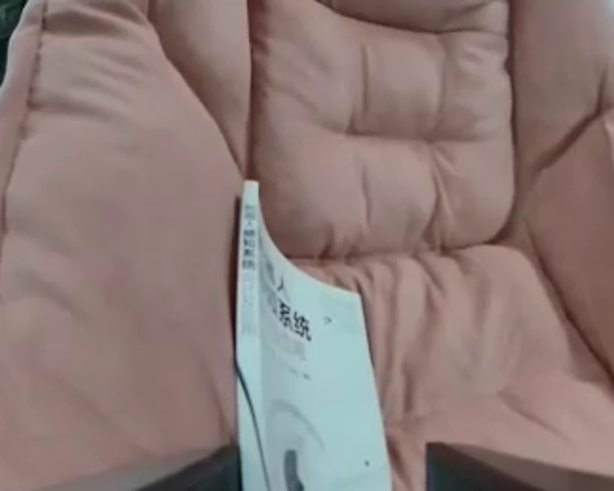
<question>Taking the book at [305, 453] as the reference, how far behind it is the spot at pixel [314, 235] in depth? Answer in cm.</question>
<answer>17.1</answer>
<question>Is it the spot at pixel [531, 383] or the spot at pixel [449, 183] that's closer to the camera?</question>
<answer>spot at pixel [531, 383]</answer>
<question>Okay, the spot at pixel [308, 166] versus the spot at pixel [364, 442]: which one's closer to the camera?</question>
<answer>spot at pixel [364, 442]</answer>
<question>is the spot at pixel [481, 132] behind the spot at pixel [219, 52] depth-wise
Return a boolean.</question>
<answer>true</answer>
